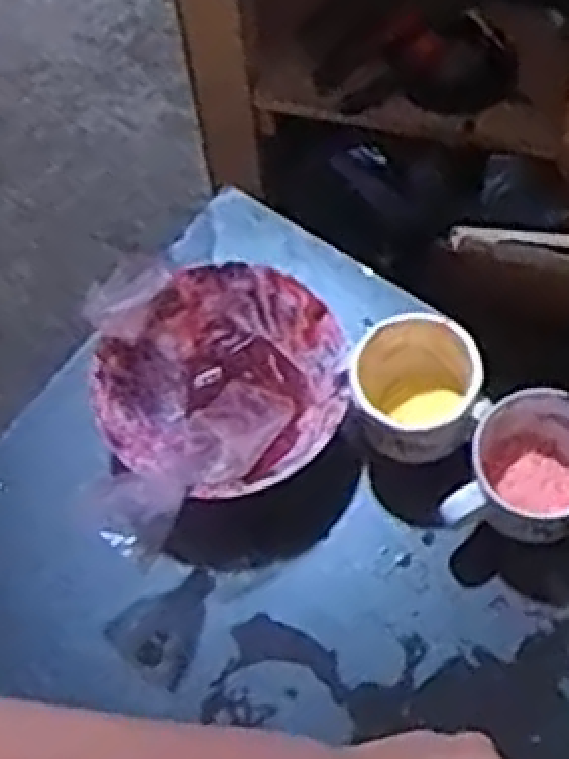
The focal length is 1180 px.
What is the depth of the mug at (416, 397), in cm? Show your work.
Endpoints: (416, 312), (416, 465)
Physical size: about 9.5 cm
Size in pixels = 465 - 312 = 153 px
Depth = focal length * physical size / size in pixels = 1180 * 9.5 / 153 = 73.3 cm
